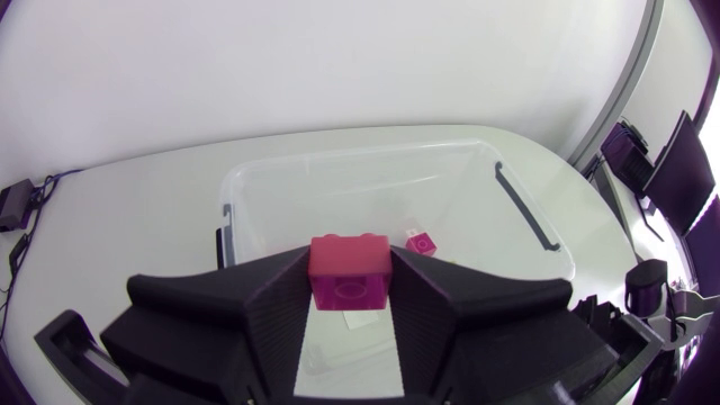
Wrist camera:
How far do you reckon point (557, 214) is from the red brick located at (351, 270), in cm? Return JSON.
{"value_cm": 62.9}
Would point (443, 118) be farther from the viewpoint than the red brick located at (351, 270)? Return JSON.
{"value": true}
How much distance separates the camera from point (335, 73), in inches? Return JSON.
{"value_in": 17.5}
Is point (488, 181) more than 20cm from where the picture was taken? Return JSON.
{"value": true}
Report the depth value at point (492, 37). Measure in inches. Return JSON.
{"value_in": 18.0}
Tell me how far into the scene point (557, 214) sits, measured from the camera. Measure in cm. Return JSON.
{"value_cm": 46.6}
